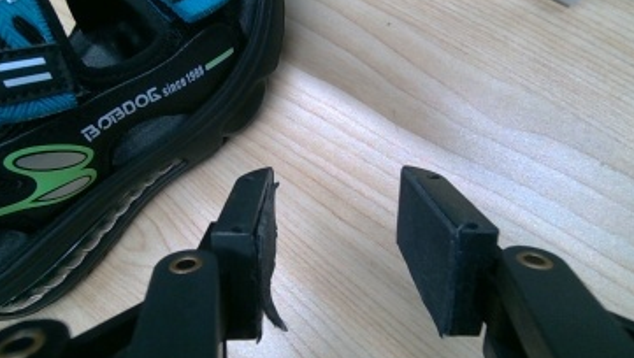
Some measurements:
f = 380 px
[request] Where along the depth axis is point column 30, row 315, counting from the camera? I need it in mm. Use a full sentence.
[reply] Looking through the camera, point column 30, row 315 is about 149 mm away.
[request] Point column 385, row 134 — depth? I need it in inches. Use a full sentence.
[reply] The distance from the camera to point column 385, row 134 is 6.2 in.
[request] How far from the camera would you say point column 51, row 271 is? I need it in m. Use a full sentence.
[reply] Measured from the camera, point column 51, row 271 is 0.136 m away.
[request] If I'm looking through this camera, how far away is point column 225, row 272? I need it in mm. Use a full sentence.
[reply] The distance between the lens and point column 225, row 272 is 71 mm.
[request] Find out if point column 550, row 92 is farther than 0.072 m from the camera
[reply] yes
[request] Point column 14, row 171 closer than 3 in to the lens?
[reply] no
